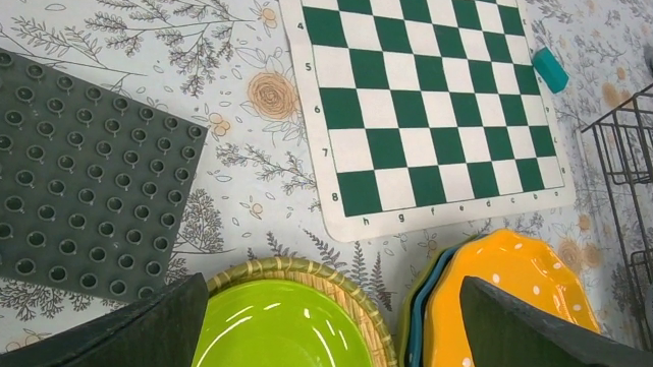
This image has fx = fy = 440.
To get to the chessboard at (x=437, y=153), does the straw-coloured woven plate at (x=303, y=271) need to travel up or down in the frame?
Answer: up
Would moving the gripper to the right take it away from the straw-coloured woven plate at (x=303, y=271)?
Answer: yes
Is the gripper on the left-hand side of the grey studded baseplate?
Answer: no
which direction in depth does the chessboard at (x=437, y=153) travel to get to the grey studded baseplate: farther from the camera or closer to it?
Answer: closer
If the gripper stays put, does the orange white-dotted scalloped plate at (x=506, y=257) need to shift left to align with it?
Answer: yes
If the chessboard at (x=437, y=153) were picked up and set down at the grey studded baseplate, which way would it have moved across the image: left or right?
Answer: left
